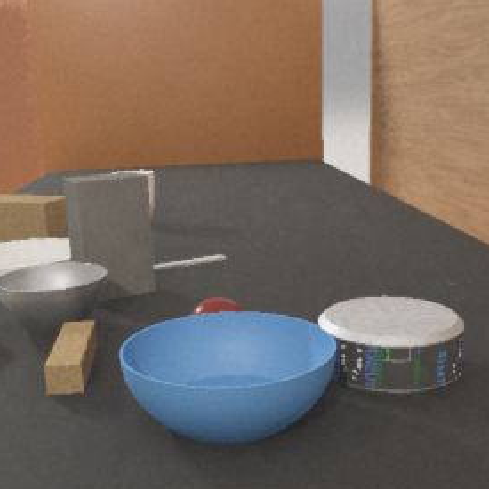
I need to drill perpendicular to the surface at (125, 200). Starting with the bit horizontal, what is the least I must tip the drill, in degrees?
0°
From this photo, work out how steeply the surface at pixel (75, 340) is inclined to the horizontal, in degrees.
1°
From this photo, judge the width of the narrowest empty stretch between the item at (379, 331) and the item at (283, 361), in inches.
0.4 inches
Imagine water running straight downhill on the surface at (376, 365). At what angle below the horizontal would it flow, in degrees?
90°
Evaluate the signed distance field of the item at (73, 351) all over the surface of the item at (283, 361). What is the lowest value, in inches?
1.5 inches
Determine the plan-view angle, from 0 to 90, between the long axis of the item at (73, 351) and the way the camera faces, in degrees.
5°
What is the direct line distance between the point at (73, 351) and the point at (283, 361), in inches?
5.0 inches
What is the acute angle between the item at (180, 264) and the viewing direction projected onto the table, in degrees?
62°
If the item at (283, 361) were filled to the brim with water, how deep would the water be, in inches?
1.3 inches
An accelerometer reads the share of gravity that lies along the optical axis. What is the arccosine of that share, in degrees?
78°
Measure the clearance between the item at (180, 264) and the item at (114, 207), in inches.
1.5 inches
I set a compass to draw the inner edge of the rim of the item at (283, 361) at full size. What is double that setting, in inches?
4.4 inches
